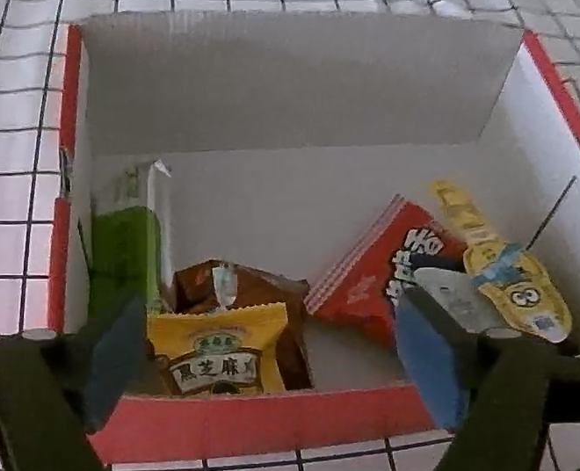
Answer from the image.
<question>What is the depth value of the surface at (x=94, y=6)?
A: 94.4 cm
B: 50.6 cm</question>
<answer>B</answer>
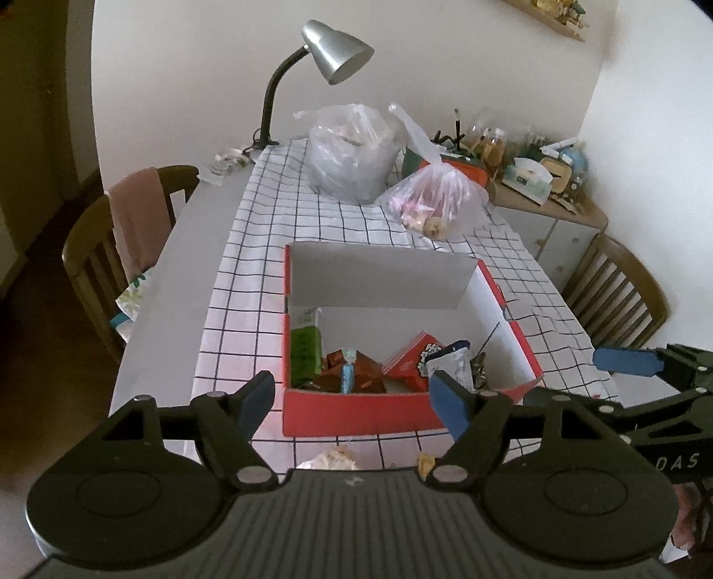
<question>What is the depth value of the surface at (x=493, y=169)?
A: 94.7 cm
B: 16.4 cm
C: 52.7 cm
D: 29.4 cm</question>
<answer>A</answer>
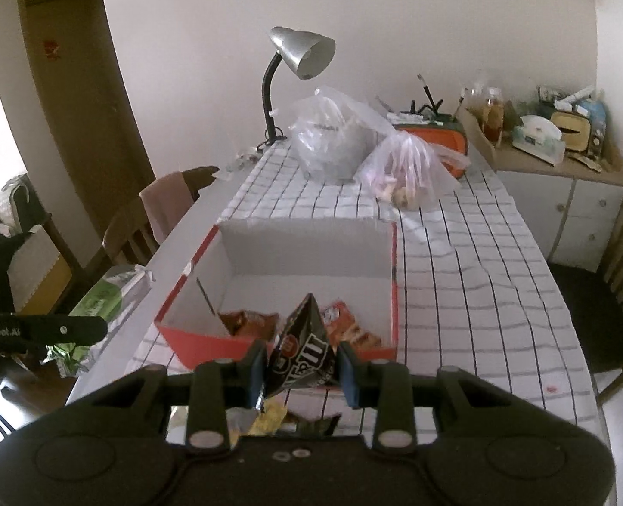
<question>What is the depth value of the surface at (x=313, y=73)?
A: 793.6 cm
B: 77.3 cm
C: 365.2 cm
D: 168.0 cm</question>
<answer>B</answer>
